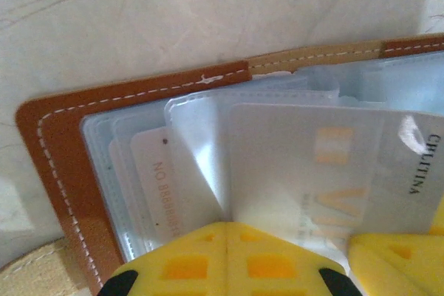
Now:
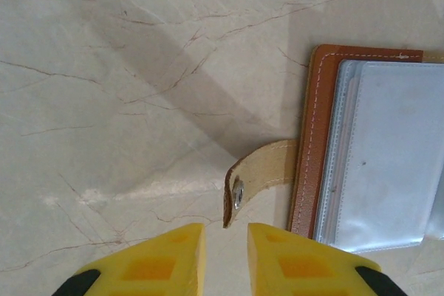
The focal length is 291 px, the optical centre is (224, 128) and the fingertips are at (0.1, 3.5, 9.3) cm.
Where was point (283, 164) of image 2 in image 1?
[60, 271]
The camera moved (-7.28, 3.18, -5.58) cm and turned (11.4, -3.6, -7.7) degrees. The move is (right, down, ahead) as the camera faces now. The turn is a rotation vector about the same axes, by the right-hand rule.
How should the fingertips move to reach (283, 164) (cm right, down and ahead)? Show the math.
Match in image 1: (60, 271)
Lens distortion: small
Corrected for the turn = (60, 271) rotated by (-11.4, 3.6, 7.7) degrees = (43, 319)
Shift in x = 43 - 283 = -240 px
Pixels from centre = 43 - 224 = -181 px
Depth = (focal length * move right - pixels from centre * move ahead) / shift = (291 * (-7.28) - (-181) * (-5.58)) / (-240) = (-2118.48 - 1009.98) / (-240) = -3128.46 / (-240) = 13.0 cm
Right of the camera = (x - centre x) * depth / focal length = (283 - 224) * 13.0 / 291 = 2.6 cm
Down from the camera = (y - centre y) * depth / focal length = (164 - 128) * 13.0 / 291 = 1.6 cm
Offset = (right, down, depth) - fingertips = (2.6, 1.6, 13.0) - (0.1, 3.5, 9.3) = (2.5, -1.9, 3.7) cm
Is that point where the fingertips would close? no
